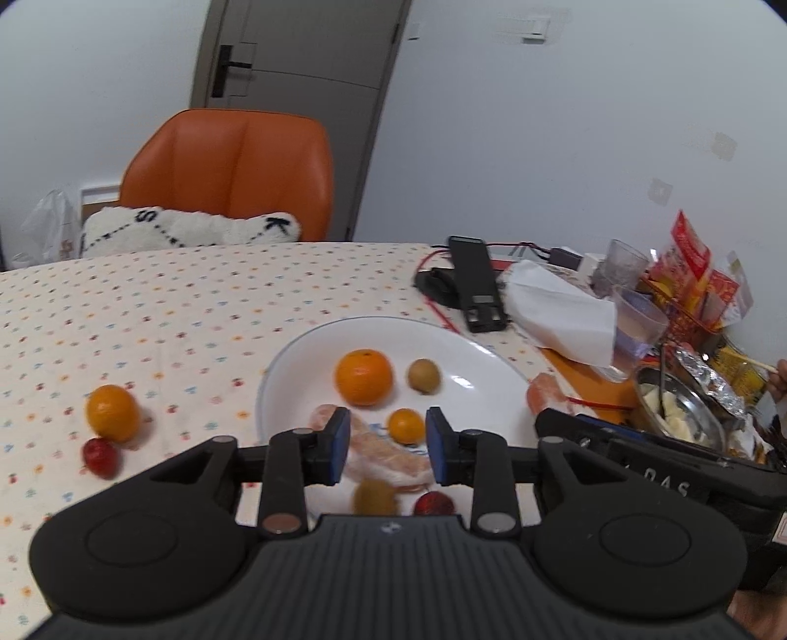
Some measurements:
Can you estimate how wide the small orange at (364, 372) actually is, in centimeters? It's about 4.1 centimeters across.
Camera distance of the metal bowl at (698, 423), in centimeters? The camera is 30.5 centimeters from the metal bowl at (698, 423).
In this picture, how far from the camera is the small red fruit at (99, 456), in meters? It's 0.154 meters away.
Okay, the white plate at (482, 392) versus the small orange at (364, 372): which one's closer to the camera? The small orange is closest.
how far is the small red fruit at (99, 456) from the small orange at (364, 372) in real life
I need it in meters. Straight line: 0.185 meters.
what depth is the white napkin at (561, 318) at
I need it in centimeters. Roughly 38.0 centimeters.
